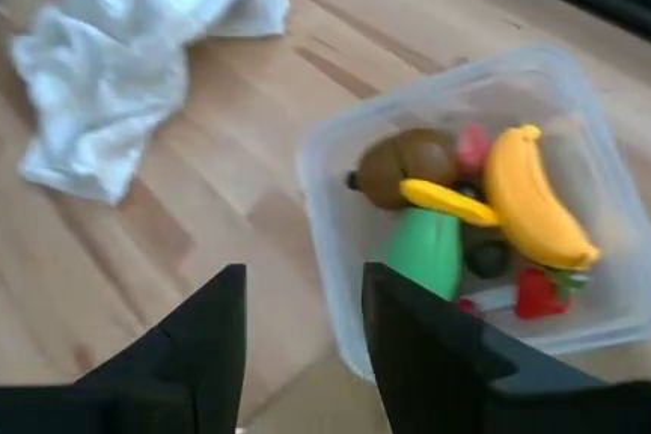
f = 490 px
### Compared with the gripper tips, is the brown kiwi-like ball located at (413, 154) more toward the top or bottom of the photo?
top

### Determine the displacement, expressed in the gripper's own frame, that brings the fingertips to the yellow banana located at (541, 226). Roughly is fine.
16 centimetres right, 6 centimetres down, 17 centimetres forward

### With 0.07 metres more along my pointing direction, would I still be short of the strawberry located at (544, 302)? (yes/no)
yes

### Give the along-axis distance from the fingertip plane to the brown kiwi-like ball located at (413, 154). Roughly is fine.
about 21 centimetres

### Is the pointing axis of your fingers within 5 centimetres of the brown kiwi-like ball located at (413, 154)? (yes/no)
no

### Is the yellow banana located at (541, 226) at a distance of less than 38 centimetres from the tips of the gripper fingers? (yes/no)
yes

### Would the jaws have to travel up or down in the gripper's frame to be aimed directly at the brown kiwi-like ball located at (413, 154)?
down

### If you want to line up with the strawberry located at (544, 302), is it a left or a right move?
right

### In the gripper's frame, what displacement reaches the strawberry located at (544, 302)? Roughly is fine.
16 centimetres right, 11 centimetres down, 16 centimetres forward

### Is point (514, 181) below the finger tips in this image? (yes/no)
no

